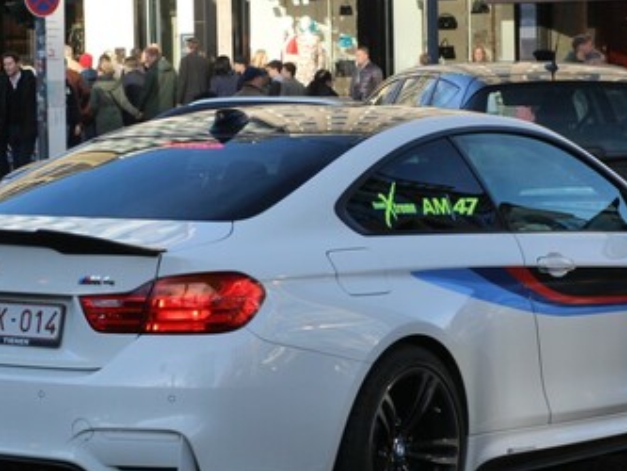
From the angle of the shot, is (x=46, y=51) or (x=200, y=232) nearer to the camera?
(x=200, y=232)

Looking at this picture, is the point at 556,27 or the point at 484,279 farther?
the point at 556,27

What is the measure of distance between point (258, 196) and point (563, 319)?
1.29 m

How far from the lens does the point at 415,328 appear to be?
7.33m

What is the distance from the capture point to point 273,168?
7648 mm

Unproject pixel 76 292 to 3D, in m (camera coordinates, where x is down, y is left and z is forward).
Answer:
(0.17, 0.72, 6.99)

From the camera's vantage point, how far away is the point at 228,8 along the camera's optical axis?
4030 centimetres

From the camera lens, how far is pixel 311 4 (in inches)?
1536

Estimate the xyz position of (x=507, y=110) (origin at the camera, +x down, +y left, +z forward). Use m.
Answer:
(-0.75, -1.16, 13.77)

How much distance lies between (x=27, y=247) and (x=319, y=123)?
1465 millimetres

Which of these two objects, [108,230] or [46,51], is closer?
[108,230]

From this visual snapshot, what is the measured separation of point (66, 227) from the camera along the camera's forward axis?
729cm

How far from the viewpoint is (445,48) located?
36.4 meters

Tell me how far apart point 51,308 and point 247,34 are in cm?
3338

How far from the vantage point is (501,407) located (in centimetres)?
779

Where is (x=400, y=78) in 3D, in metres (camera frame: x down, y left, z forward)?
(-1.05, -0.58, 15.33)

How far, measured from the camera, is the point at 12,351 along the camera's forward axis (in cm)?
710

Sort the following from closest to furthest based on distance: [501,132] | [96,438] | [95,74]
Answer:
[96,438], [501,132], [95,74]

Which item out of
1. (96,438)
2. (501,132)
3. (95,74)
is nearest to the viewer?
(96,438)

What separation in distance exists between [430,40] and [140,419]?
77.6 ft

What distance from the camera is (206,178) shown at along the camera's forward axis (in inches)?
302

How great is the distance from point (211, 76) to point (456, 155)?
2289 cm

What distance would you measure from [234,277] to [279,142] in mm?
1069
